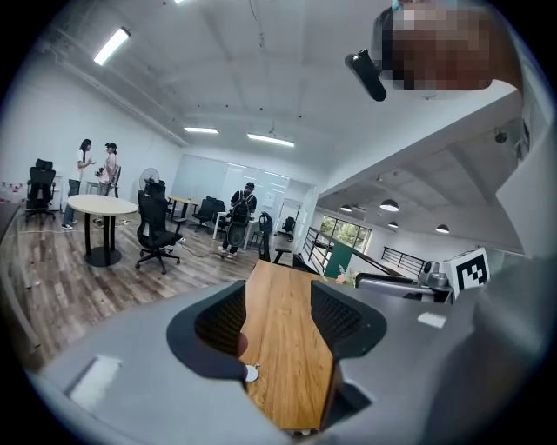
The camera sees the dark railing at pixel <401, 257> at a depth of 523.1 centimeters.
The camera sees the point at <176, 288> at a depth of 119.7 centimeters.
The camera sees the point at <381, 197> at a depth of 541.2 centimeters.
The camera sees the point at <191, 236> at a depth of 284.5 centimeters.
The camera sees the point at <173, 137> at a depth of 332.4 centimeters.
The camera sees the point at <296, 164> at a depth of 406.7 centimeters.
